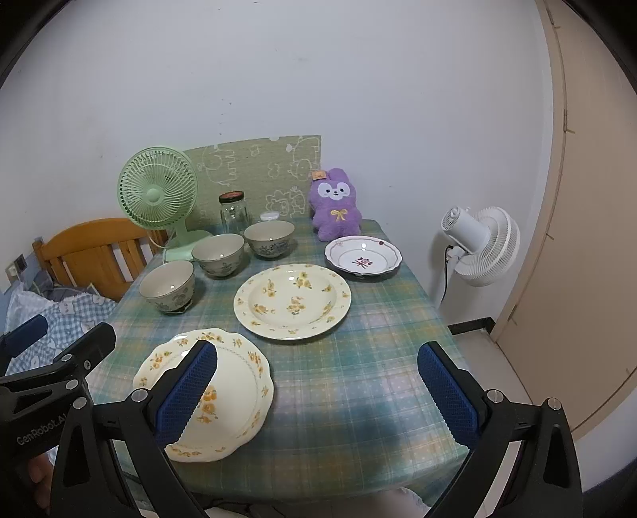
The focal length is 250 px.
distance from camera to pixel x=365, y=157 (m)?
Pixel x=365, y=157 sits about 0.698 m away.
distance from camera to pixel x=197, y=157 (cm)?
That's 64.3 cm.
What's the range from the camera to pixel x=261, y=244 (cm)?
That's 53.8 cm.
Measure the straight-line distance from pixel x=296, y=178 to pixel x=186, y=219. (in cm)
40.3 cm
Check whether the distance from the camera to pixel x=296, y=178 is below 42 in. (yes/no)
Yes.
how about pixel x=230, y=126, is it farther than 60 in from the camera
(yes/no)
No.
